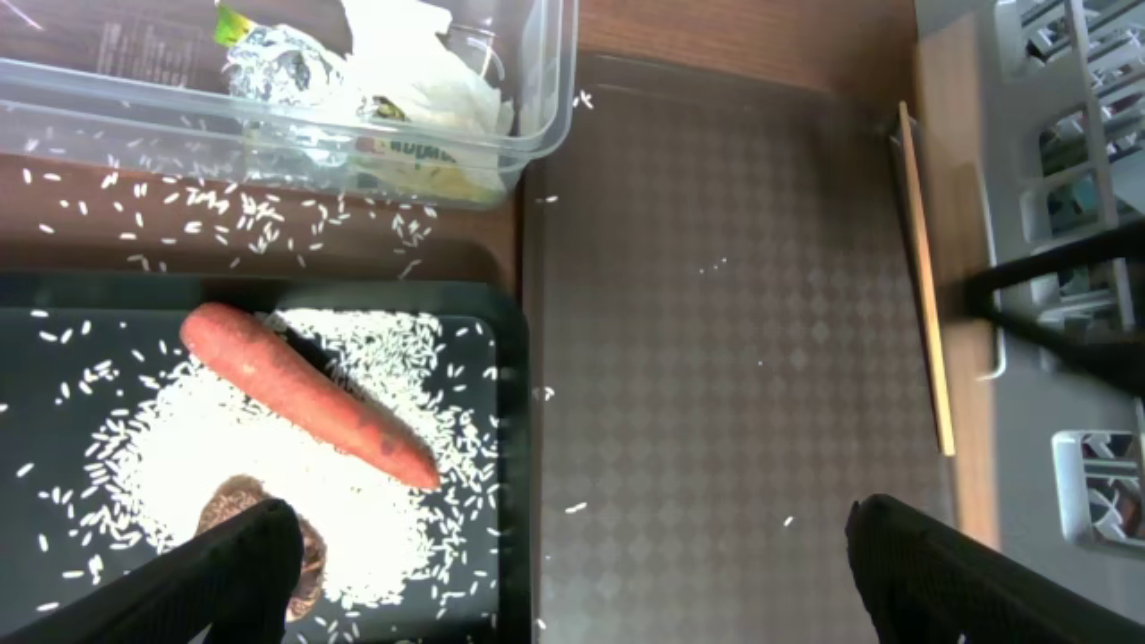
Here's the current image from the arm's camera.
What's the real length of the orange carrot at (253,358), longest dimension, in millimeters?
134mm

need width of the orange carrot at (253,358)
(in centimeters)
2.4cm

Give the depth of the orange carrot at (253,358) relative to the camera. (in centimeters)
25.4cm

